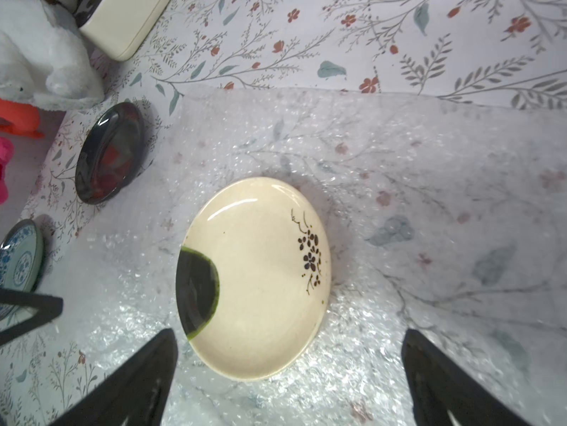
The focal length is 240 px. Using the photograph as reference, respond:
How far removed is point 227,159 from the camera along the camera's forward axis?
27.1 cm

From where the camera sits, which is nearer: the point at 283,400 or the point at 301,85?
the point at 283,400

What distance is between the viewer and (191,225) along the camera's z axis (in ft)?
0.807

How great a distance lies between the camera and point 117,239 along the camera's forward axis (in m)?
0.327

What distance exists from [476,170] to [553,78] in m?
0.074

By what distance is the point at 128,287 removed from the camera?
0.294 meters

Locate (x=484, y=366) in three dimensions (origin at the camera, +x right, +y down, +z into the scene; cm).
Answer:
(11.9, 8.4, 13.8)

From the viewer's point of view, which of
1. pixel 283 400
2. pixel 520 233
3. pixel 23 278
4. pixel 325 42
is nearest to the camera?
pixel 520 233

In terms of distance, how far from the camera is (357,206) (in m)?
0.193

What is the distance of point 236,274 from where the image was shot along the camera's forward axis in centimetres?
23.0

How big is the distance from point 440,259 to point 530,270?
0.046 meters

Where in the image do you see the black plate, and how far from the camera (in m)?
[111, 152], 0.359 m

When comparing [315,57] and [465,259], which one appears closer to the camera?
[465,259]

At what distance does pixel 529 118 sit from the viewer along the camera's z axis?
0.155 metres

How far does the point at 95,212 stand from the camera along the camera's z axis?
14.48 inches

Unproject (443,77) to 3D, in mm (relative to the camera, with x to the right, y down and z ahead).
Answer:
(129, -102, 186)

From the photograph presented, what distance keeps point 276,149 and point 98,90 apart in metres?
0.386

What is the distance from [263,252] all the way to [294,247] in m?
0.032
